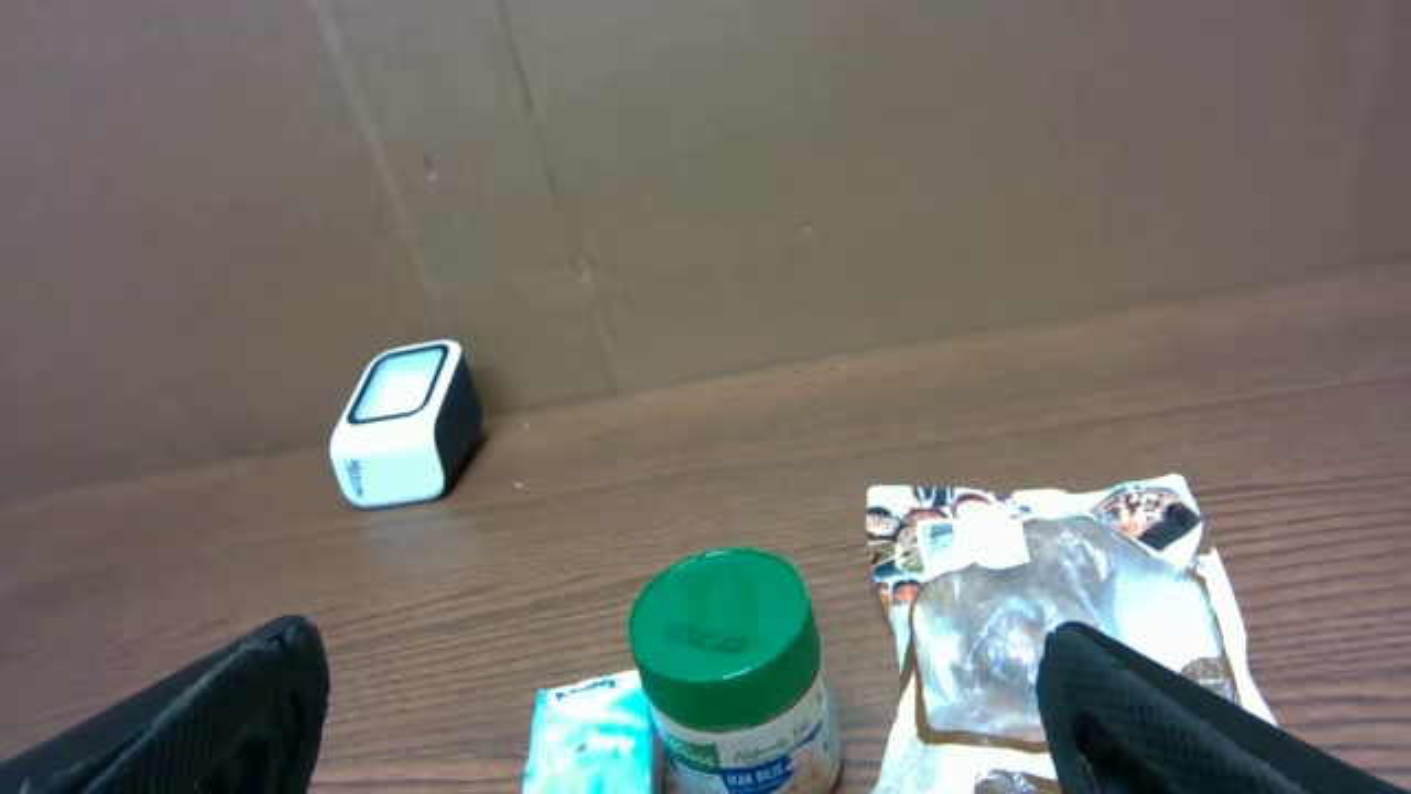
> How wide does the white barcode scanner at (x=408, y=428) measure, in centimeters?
11.6 cm
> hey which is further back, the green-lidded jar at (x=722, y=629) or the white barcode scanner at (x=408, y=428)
The white barcode scanner
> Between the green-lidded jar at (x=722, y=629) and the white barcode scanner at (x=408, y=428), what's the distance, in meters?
0.371 m
